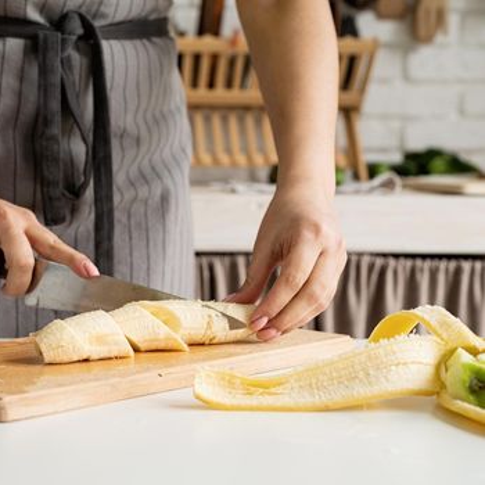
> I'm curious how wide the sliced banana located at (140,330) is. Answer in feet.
0.1
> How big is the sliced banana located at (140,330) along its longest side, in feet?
0.5
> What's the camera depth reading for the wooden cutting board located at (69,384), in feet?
3.7
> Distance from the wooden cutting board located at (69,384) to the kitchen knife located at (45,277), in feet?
0.6
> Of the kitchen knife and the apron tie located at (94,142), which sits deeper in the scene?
apron tie
